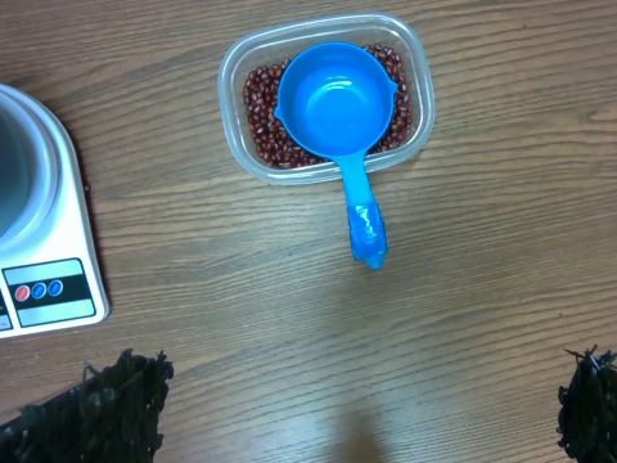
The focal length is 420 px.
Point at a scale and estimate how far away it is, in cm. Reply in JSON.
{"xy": [31, 278], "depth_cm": 36.2}
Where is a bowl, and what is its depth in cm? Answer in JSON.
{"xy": [274, 44], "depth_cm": 31.8}
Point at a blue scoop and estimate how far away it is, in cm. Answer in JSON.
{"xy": [337, 88], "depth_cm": 35.2}
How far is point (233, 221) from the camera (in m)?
0.39
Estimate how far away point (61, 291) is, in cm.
36.5
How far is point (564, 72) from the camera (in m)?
0.39
